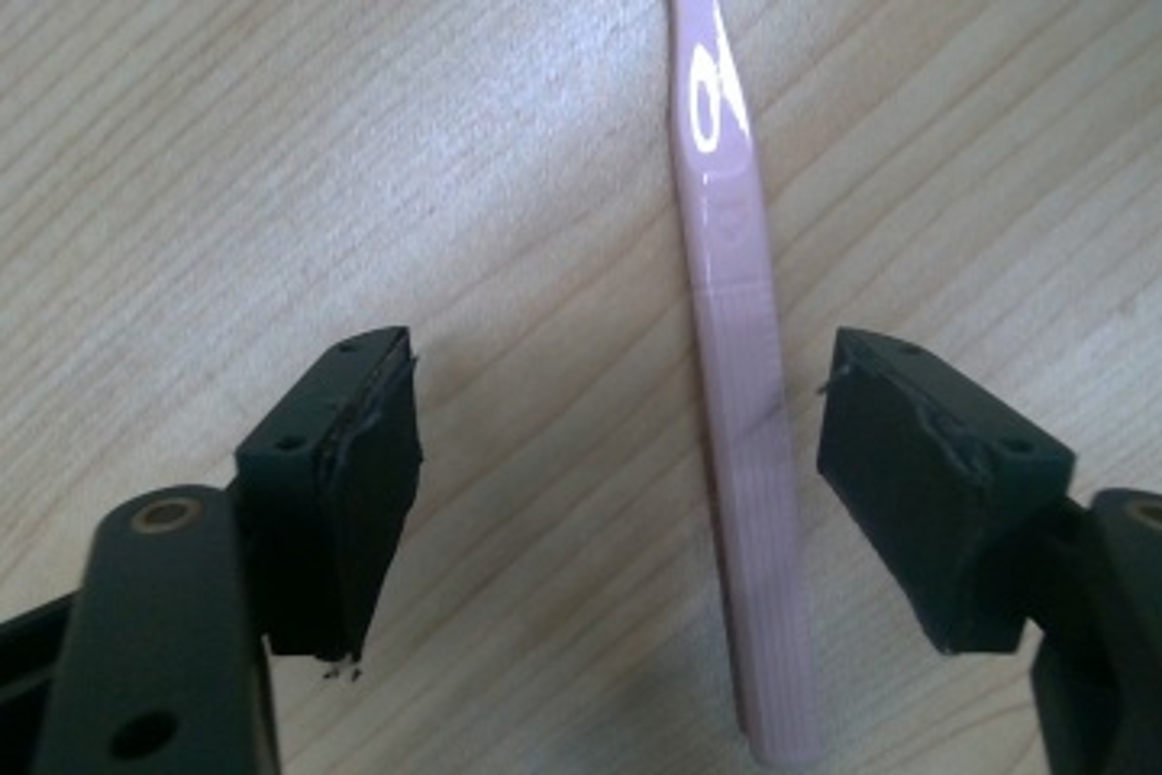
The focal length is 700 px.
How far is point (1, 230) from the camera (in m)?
0.111
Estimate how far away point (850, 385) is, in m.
0.093
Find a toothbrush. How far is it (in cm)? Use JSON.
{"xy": [711, 137], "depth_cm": 10.6}
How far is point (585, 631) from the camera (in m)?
0.126
